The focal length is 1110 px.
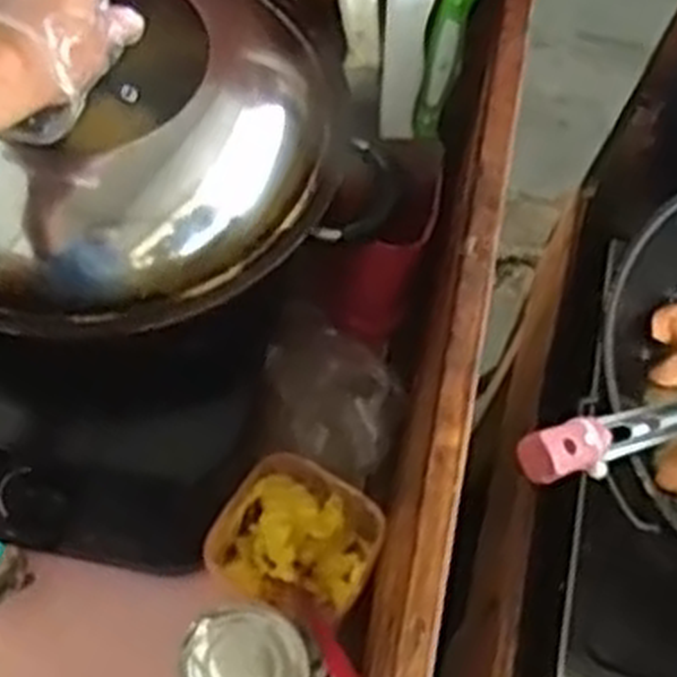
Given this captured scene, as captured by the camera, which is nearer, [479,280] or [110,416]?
[479,280]

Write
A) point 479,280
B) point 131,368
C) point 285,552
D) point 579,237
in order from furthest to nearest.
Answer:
point 131,368
point 579,237
point 285,552
point 479,280

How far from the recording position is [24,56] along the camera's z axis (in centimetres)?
50.8

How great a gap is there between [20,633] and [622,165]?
20.25 inches

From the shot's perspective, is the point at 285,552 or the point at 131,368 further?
the point at 131,368

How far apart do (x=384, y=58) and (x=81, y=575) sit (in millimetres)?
392

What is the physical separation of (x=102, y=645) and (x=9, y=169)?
1.020ft

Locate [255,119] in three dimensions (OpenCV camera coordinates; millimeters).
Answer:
(-54, -142, 705)

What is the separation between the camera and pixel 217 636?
639 mm

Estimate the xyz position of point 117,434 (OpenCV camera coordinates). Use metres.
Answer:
(-0.191, 0.083, 0.953)

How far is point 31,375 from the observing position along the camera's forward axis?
891mm

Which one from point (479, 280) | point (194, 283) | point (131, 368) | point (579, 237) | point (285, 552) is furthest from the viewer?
point (131, 368)

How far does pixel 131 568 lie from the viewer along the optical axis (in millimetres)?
715

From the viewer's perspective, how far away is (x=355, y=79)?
72.5 cm

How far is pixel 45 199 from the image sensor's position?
0.644 m

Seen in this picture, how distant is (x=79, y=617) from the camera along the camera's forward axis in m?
0.720

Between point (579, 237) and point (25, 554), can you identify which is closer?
point (25, 554)

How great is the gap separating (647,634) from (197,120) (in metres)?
0.426

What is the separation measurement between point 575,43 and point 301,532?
153.2 cm

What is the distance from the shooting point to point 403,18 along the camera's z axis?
27.56 inches

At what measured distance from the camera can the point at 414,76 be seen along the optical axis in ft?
2.383

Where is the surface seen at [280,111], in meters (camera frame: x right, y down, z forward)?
(-0.038, -0.148, 0.711)

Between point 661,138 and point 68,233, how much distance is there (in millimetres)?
401
